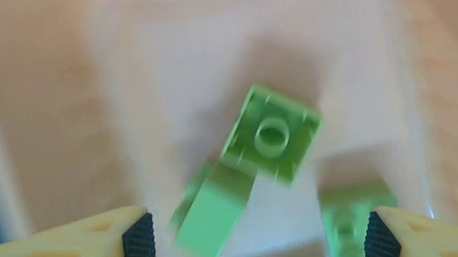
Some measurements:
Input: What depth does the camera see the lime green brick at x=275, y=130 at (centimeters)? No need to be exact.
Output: 15 cm
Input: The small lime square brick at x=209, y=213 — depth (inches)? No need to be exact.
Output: 6 in
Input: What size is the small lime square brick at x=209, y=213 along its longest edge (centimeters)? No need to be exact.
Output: 4 cm
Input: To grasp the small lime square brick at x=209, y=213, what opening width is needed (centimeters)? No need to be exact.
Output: 2 cm
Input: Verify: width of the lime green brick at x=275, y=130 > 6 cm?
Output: nope
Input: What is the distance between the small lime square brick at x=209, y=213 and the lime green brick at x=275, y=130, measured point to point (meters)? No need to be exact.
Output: 0.04 m
